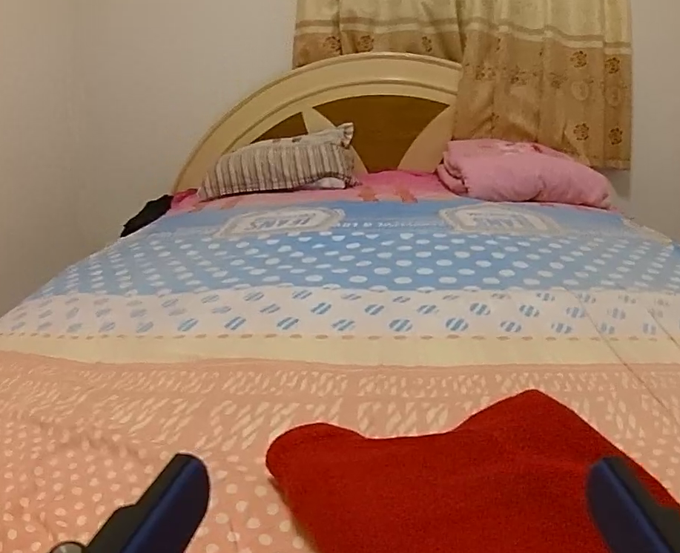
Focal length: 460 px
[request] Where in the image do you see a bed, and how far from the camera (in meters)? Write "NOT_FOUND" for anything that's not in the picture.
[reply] <35, 489>, 0.3m
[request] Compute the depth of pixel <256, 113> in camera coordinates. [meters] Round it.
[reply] 1.8
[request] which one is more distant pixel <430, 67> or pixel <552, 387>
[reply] pixel <430, 67>
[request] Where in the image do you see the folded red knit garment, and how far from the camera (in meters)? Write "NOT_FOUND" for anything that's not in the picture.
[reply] <480, 549>, 0.2m
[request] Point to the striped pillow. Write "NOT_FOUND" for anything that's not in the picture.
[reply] <279, 169>
